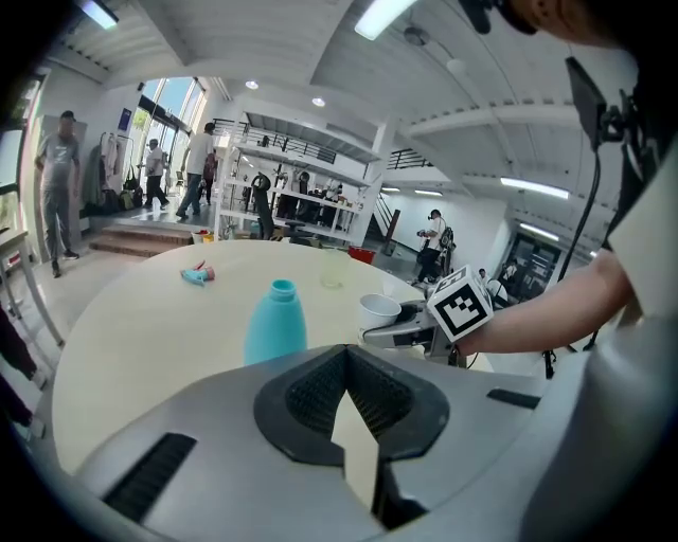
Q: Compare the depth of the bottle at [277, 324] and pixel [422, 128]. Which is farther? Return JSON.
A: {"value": "pixel [422, 128]"}
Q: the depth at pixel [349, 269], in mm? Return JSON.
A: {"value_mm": 668}
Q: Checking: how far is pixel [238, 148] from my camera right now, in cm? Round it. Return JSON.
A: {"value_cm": 140}
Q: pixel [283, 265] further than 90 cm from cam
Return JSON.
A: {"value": false}
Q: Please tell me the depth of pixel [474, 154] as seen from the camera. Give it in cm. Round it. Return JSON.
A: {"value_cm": 210}
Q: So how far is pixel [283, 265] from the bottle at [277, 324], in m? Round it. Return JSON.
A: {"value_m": 0.41}
